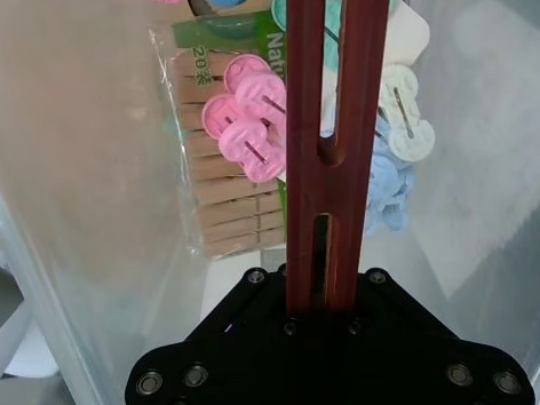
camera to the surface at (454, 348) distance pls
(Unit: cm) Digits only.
11.7
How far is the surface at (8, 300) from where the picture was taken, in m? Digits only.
0.546
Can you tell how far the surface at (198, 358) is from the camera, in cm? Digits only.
11.7
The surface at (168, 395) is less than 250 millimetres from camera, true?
Yes.
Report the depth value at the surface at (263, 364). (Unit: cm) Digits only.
11.5
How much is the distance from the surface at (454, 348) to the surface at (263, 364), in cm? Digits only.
5.0
